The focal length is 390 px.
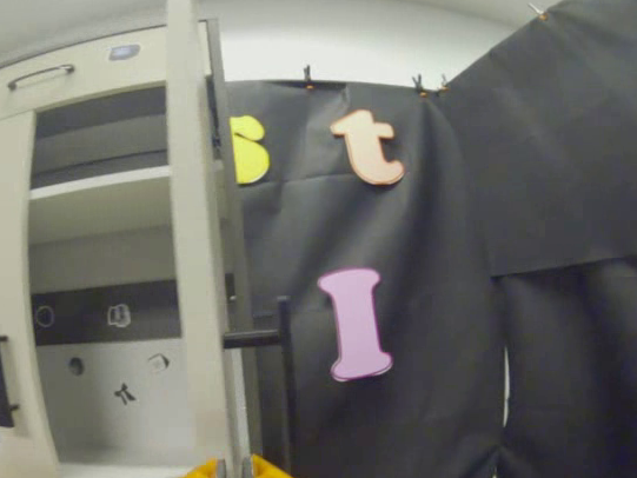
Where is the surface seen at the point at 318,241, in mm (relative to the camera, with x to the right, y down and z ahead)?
(1, 8, 978)

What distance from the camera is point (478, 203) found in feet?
3.56

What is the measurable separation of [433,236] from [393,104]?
0.51 metres

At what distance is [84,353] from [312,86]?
1.09 m

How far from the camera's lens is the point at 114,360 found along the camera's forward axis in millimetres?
599

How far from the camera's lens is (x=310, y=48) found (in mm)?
1221

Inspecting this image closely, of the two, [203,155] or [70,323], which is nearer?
[203,155]

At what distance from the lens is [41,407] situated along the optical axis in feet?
1.04

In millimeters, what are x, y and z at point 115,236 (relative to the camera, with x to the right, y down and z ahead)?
(-370, -19, 630)

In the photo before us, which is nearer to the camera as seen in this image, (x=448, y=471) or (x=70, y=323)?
(x=70, y=323)

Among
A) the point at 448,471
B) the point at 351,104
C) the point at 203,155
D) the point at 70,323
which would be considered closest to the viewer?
the point at 203,155

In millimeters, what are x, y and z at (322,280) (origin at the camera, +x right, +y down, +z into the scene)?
(10, 117, 943)

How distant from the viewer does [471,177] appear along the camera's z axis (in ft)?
3.65

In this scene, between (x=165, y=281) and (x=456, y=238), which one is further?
(x=456, y=238)

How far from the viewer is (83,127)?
0.49 m

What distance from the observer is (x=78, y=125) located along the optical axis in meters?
0.48

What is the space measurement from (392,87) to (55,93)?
3.518 ft

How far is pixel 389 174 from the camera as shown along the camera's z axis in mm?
1077

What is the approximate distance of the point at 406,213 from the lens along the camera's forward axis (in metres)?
1.04

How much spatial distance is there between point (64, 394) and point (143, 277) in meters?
0.33

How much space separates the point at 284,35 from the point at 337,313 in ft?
3.69

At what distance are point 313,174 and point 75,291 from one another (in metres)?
0.69

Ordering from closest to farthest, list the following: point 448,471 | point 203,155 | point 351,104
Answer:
point 203,155
point 448,471
point 351,104
